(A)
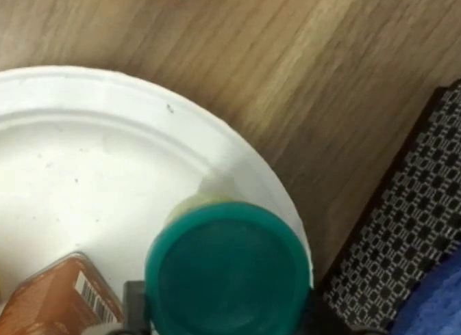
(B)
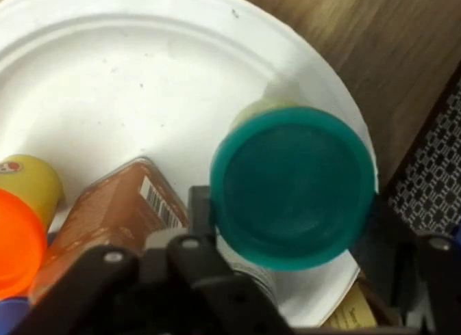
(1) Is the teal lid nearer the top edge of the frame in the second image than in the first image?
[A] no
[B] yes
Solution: [B]
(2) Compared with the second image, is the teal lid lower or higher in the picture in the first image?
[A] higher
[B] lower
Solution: [B]
